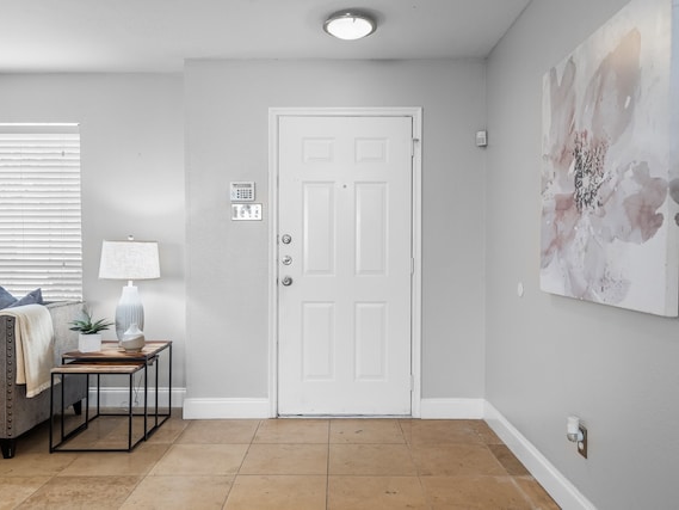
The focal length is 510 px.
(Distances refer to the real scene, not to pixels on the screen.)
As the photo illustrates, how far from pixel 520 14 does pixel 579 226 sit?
144 cm

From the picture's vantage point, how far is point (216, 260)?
3.56 m

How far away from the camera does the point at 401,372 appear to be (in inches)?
139

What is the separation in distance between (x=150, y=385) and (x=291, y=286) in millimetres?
1352

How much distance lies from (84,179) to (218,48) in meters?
1.45

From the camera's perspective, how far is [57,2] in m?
2.75

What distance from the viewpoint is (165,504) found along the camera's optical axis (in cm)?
236

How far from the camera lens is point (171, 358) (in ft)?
11.8

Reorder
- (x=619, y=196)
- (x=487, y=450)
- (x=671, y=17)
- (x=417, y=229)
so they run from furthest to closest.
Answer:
(x=417, y=229) → (x=487, y=450) → (x=619, y=196) → (x=671, y=17)

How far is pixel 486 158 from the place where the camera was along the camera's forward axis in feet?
11.4

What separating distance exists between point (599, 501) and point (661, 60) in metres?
1.60

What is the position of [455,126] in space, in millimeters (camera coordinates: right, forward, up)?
(794, 3502, 883)

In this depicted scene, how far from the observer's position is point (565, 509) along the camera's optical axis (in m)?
2.22

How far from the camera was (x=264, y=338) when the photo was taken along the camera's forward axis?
355 cm

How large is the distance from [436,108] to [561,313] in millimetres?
1786

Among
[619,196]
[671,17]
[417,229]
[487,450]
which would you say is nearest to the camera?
[671,17]

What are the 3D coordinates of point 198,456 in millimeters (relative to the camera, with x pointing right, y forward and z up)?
(-789, 2909, -1131)

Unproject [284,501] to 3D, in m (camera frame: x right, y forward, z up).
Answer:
(-0.25, 2.36, -1.13)

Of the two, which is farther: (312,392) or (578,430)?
(312,392)

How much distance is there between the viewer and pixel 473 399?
3.50 m

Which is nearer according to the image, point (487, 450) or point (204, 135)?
point (487, 450)

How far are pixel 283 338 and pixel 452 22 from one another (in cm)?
226
